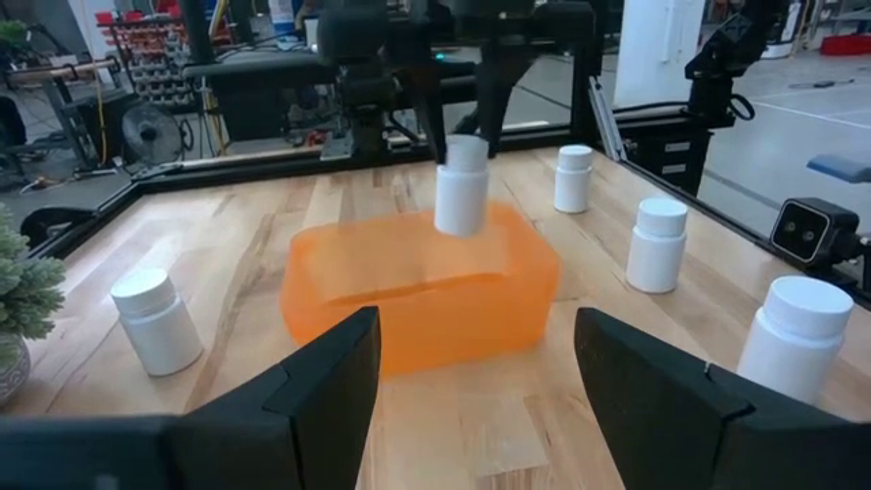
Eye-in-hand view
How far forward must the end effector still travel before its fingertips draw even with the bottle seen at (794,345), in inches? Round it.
about 5 in

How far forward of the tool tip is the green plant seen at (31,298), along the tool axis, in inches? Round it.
about 7 in

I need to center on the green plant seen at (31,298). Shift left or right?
left

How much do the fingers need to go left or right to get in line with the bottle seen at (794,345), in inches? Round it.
right 8 in

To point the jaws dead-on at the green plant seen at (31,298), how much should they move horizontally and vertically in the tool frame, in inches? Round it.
left 12 in, then down 3 in

